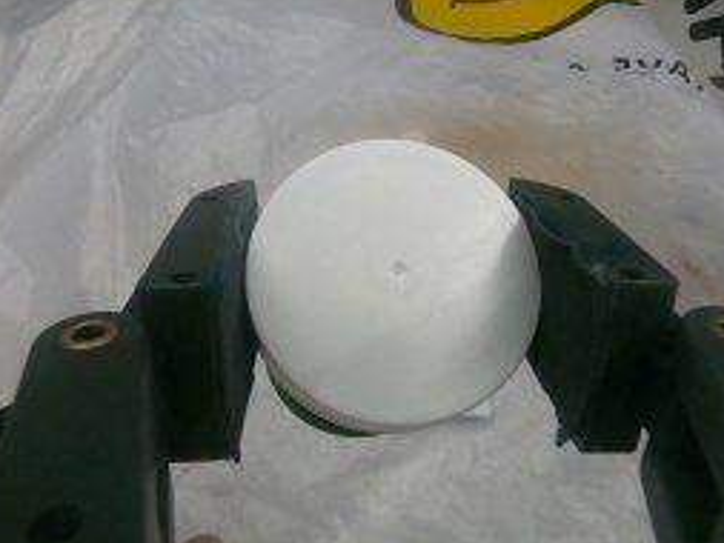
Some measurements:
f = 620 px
**Question:** Please determine how far apart the surface at (447, 24) and the white-capped bottle at (393, 287) are. [inches]
**Answer:** Approximately 8.4 inches.

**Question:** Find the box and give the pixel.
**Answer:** Can't see any box.

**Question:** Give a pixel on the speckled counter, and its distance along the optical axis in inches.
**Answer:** No speckled counter in view.

